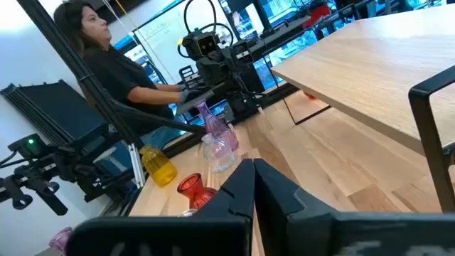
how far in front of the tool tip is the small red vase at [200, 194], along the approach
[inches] Approximately 6.5in
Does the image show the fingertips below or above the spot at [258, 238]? Above
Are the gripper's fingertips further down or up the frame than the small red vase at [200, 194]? Up
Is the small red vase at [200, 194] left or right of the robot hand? Left
